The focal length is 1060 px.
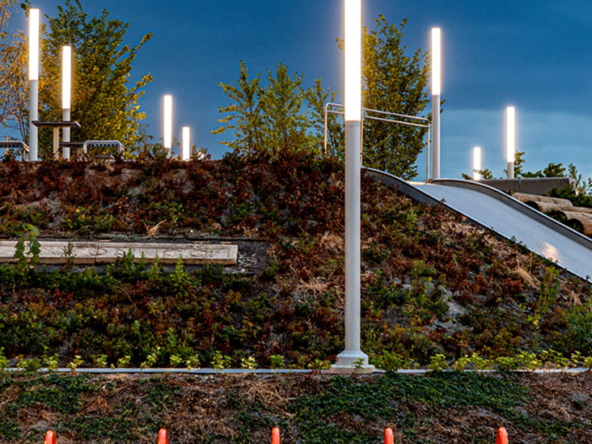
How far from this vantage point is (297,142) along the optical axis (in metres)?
41.0

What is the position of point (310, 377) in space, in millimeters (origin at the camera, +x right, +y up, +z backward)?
(169, -1885, -12844)

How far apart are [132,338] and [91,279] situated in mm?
1893

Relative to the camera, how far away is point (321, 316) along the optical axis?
1615 centimetres

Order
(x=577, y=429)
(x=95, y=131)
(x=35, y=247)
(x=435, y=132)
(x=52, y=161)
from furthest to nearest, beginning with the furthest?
(x=95, y=131) → (x=435, y=132) → (x=52, y=161) → (x=35, y=247) → (x=577, y=429)

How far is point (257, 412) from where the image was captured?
39.4 ft

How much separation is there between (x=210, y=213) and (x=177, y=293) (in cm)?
343

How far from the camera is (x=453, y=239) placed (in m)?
20.1

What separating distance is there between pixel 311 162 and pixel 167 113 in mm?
17740

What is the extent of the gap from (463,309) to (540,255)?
3635 millimetres

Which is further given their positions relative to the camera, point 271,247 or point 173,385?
point 271,247

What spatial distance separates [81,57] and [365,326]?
26119mm

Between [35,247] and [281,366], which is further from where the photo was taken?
[35,247]

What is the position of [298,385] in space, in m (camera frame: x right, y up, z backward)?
(0.02, -1.94, -12.58)

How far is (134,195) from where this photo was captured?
20.3 metres

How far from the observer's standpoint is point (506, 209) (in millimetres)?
24207

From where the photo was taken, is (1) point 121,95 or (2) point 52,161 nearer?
(2) point 52,161

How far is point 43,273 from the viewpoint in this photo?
16.7 metres

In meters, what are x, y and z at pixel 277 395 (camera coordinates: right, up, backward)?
(-0.21, -2.02, -12.33)

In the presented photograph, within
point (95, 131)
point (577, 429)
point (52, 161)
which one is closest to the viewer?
point (577, 429)

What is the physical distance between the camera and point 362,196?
21430mm

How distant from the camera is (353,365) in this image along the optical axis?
13.2 metres

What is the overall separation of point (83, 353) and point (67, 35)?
88.0ft
